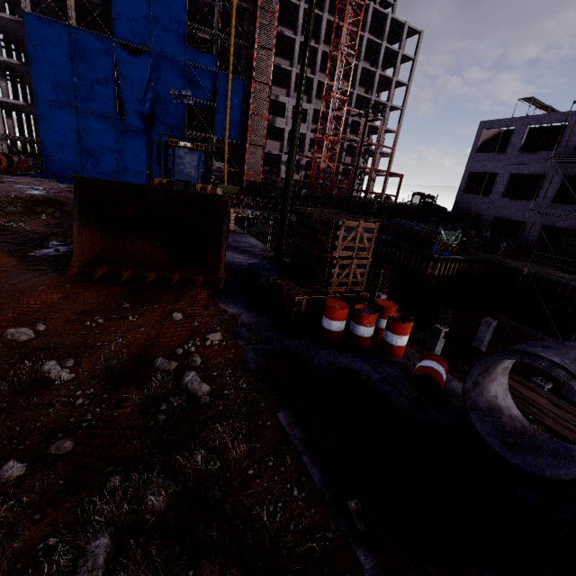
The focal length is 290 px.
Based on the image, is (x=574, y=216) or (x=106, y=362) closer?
(x=106, y=362)

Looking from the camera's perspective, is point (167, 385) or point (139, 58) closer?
point (167, 385)

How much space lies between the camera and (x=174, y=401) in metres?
4.33

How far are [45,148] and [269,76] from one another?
3002cm

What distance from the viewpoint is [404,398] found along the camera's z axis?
523 cm

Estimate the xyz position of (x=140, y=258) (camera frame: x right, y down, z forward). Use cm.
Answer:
(-426, -85, 834)

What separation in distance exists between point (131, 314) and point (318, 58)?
177 feet

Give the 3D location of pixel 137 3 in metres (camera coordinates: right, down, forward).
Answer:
(-17.26, -32.61, 32.97)

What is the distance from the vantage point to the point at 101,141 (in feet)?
118

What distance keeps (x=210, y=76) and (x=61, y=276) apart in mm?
42319

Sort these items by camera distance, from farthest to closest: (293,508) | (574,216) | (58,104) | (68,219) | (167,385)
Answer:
1. (58,104)
2. (574,216)
3. (68,219)
4. (167,385)
5. (293,508)

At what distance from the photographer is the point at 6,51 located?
3638cm

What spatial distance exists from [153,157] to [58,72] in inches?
473

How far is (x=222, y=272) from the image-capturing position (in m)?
7.77

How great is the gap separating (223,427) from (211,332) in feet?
7.91

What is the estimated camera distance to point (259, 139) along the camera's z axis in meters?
43.1

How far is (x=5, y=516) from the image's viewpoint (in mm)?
2758

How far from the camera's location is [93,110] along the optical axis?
34.7 meters

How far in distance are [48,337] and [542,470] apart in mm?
8192

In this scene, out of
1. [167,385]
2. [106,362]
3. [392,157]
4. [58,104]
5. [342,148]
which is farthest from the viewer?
[392,157]

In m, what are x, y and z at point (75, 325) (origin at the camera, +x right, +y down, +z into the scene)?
(-4.39, 0.77, 5.93)

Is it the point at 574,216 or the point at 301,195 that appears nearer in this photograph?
the point at 574,216

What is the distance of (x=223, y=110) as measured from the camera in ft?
133
